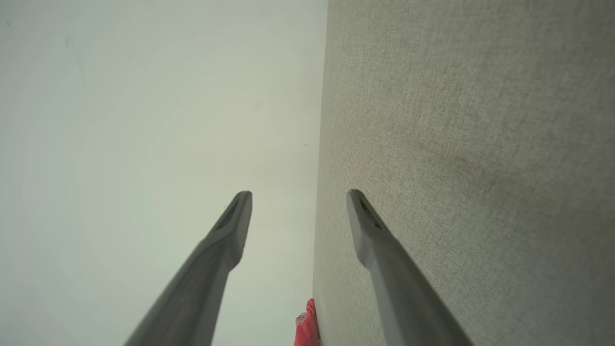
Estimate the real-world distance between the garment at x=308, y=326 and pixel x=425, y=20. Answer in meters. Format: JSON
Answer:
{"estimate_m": 0.624}
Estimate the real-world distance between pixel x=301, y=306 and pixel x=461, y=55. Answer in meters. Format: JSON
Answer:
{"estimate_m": 1.098}
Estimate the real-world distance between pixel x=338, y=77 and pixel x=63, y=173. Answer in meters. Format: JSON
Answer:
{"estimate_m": 0.765}
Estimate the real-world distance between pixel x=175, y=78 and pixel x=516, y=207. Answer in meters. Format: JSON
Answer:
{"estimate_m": 0.655}
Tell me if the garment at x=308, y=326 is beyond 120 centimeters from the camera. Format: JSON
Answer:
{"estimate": false}
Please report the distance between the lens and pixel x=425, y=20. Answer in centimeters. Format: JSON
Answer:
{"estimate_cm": 14.3}
